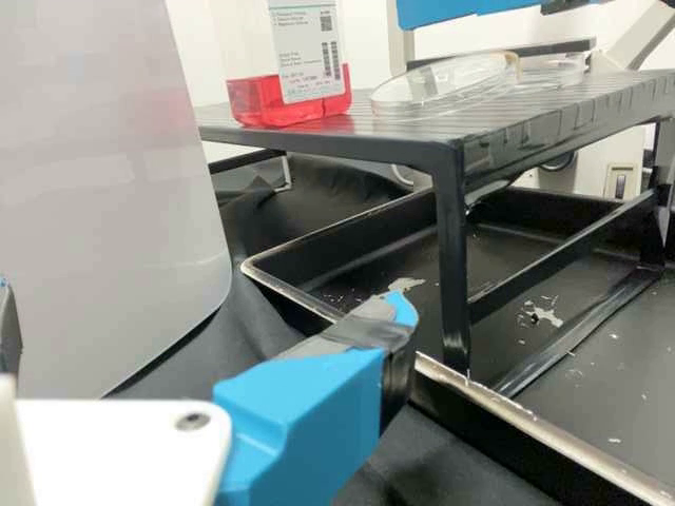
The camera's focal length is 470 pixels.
**Checking: how far is the spot at pixel <455, 380> from my camera right now? [m] Number only.**
0.226

**Check which of the spot at pixel <452, 146> and the spot at pixel <344, 182> is farther from the camera.**
spot at pixel <344, 182>

**Give me the depth of the spot at pixel <580, 387>. [m] Number only.**
0.275

**Report the depth value at the spot at pixel <637, 205>. [m] Number only.**
0.336

**Pick the nearer of the spot at pixel <617, 485> and the spot at pixel <133, 113>.**
spot at pixel <617, 485>

